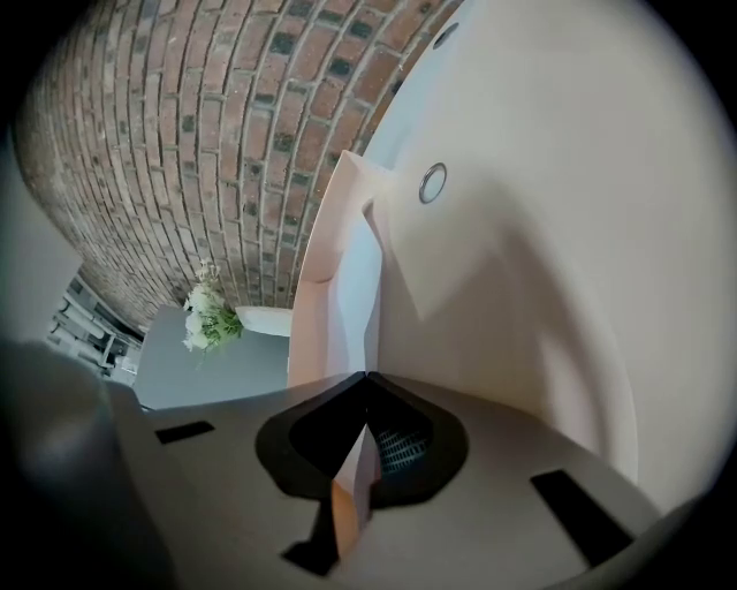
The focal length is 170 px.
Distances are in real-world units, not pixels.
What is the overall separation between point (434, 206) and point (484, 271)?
0.181ft

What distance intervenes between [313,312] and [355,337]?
0.285 ft

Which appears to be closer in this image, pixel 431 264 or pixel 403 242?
pixel 431 264

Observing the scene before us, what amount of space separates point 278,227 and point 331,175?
0.212m

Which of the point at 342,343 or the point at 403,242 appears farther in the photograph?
the point at 342,343

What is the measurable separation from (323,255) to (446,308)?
181 millimetres

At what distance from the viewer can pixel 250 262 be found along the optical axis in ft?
1.754

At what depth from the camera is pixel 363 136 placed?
288 mm

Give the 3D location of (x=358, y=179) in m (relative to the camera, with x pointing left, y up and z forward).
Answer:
(0.012, 0.114, 0.164)

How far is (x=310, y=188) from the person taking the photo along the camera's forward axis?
14.55 inches

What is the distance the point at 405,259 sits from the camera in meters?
0.128

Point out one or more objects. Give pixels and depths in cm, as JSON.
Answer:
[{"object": "small round snap", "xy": [433, 180], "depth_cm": 10.2}]

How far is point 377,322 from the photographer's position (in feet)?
0.463

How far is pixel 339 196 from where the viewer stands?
0.561 ft

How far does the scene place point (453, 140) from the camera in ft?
0.287

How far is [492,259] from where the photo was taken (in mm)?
62

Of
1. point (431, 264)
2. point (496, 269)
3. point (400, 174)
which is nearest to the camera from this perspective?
point (496, 269)

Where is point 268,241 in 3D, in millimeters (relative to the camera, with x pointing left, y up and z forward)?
(308, 144, 479)
